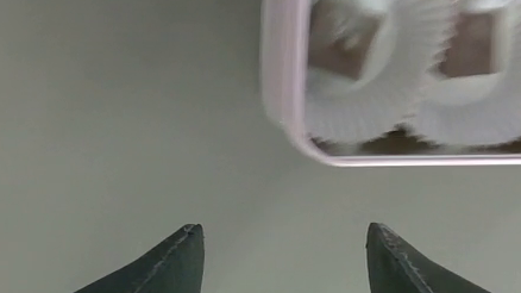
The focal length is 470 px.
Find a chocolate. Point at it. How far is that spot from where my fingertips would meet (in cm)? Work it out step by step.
Where the fingertips would meet: at (283, 235), depth ≈ 14.9 cm
Chocolate: at (341, 32), depth ≈ 18.4 cm
Ahead = object depth − fingertip depth = 18.4 − 14.9 = 3.5 cm
Right of the fingertips ≈ 2.3 cm
Down from the fingertips ≈ -7.6 cm
Straight-line distance = √(ahead² + right² + down²) = √(3.5² + 2.3² + (-7.6)²) = 8.7 cm
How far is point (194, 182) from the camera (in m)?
0.213
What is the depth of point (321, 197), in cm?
23.0
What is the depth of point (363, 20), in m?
0.182
